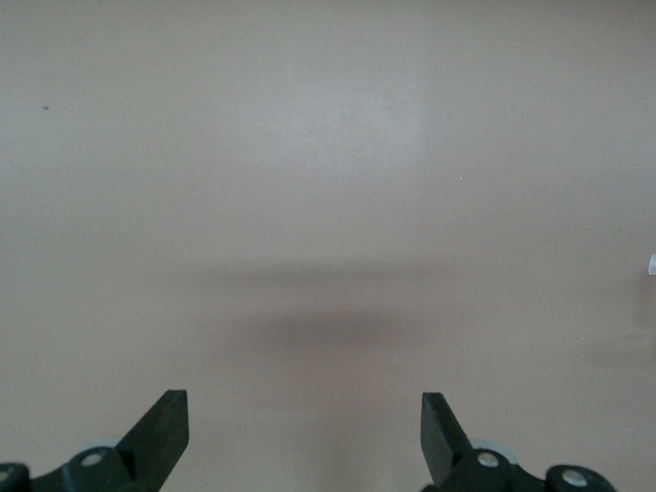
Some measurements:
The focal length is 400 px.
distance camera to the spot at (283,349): 0.603 m.
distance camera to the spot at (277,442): 0.630 m.
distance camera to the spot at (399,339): 0.599 m.
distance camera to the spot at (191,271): 0.583 m.
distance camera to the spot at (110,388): 0.615 m.
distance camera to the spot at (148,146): 0.552 m.
